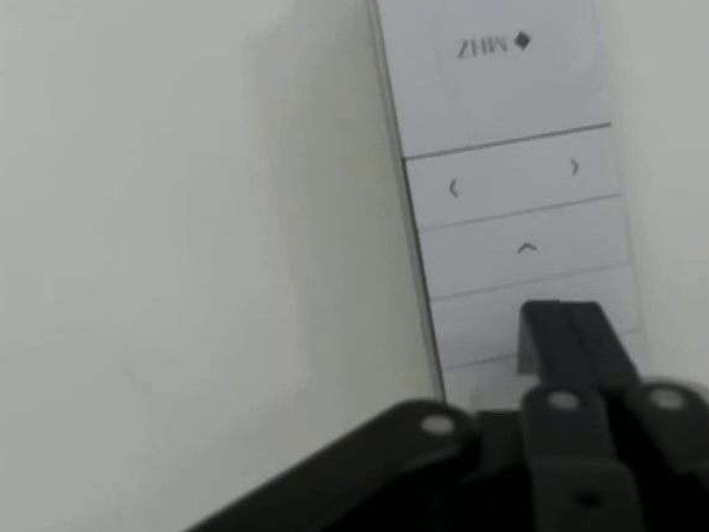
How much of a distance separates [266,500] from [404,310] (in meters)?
0.086

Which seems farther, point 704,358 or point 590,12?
point 704,358

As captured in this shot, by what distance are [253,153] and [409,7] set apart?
0.043m

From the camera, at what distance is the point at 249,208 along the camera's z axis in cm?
18.3

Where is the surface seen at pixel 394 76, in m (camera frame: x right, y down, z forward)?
(0.008, -0.036, 0.168)

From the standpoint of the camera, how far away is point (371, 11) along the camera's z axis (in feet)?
0.560

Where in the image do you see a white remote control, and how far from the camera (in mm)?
(487,57), 169 mm

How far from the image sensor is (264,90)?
182 millimetres

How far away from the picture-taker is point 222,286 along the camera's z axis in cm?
18.4

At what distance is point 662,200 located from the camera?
190mm

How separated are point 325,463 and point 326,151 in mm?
86

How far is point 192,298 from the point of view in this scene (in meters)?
0.184

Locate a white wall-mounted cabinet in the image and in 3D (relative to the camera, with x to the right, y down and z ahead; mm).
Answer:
(42, 228), at (-62, -7, 181)

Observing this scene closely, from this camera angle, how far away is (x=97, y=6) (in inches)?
7.03

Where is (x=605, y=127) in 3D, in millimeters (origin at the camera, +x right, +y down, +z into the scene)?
(49, -27, 172)

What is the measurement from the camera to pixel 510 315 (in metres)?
0.173

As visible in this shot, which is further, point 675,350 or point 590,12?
point 675,350
